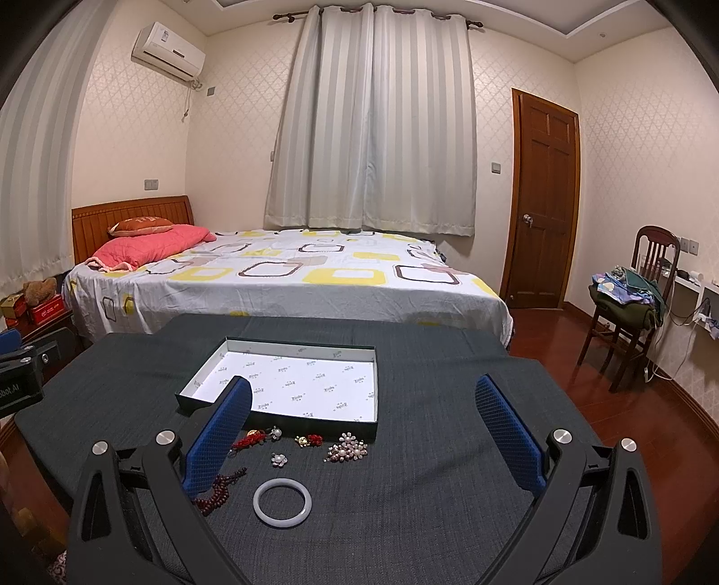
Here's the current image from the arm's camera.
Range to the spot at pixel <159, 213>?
5.4 ft
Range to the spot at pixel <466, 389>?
1.5 ft
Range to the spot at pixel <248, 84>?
5.5 ft
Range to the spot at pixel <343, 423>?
1.2 ft
